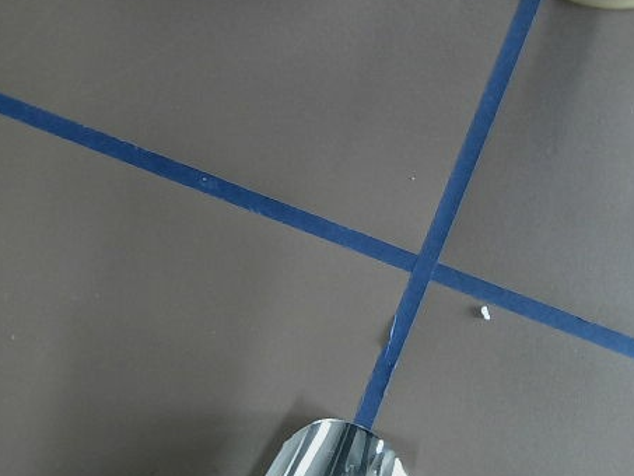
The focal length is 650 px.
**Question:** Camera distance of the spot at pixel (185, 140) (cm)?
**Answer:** Roughly 33.6 cm

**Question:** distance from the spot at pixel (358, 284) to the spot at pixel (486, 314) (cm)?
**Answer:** Roughly 6.8 cm

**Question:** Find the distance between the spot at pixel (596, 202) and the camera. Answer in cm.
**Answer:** Roughly 33.6 cm

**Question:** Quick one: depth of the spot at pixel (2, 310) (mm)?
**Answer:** Roughly 334 mm

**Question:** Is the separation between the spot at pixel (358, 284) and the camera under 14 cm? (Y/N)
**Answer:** N

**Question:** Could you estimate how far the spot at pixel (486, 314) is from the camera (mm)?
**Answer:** Roughly 334 mm

